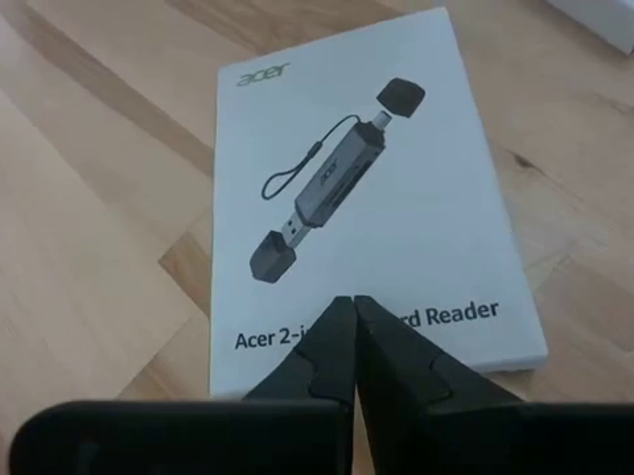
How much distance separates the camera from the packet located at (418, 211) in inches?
4.4 inches

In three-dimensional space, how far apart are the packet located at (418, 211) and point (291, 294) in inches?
1.6 inches

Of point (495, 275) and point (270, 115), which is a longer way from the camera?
point (270, 115)

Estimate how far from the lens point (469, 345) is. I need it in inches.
3.7 inches

